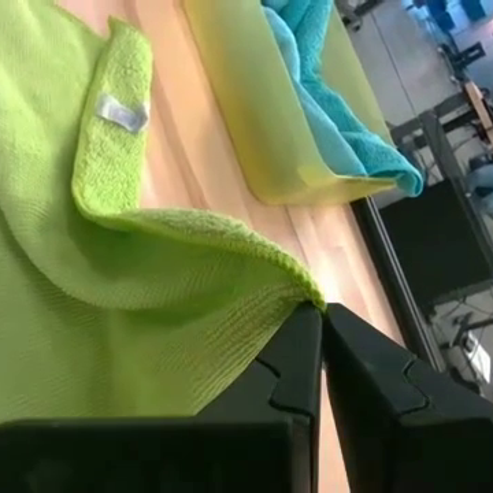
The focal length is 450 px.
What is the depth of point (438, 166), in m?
2.803
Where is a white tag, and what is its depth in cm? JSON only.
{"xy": [132, 118], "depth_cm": 25.3}
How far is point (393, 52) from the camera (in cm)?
461.1
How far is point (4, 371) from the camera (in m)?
0.165
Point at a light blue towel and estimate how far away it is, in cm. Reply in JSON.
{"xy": [306, 29], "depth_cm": 45.2}
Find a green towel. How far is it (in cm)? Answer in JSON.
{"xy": [55, 303], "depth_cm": 19.0}
